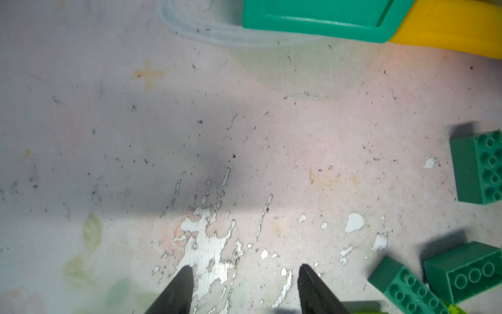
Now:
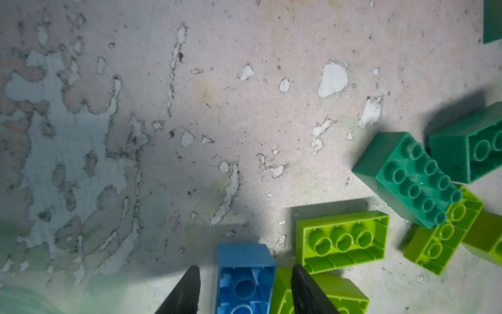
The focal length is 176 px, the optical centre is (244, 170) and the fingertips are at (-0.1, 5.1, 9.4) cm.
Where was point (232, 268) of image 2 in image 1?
out of view
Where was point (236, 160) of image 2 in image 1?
[291, 268]
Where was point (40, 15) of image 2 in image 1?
[205, 191]
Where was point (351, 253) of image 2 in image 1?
out of view
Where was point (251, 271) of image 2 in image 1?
out of view
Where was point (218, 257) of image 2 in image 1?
out of view
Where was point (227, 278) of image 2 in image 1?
out of view
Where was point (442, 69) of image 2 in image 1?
[429, 216]
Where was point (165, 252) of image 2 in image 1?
out of view
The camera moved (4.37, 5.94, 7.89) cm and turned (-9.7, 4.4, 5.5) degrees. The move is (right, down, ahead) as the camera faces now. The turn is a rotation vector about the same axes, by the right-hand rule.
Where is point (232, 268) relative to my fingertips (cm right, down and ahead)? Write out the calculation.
In image 1: out of view, so can't triangulate
Depth ≈ 9.7 cm
Right of the camera ≈ -0.7 cm
Down from the camera ≈ 5.0 cm
From the fingertips = (right, down, depth) - fingertips = (-0.7, 5.0, 9.7) - (-0.1, 5.1, 9.4) = (-0.6, -0.1, 0.3) cm
Is that point where the fingertips would close? yes
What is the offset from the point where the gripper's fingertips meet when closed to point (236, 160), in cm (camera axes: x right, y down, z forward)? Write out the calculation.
In image 1: (291, 268)
Lens distortion: small, but non-square pixels can throw off triangulation
Depth ≈ 10.7 cm
Right of the camera = (x - centre x) · depth / focal length = (236 - 244) · 10.7 / 176 = -0.5 cm
Down from the camera = (y - centre y) · depth / focal length = (160 - 170) · 10.7 / 176 = -0.6 cm
From the fingertips = (right, down, depth) - fingertips = (-0.5, -0.6, 10.7) - (-0.1, 5.1, 9.4) = (-0.4, -5.7, 1.3) cm
Is that point where the fingertips would close? no
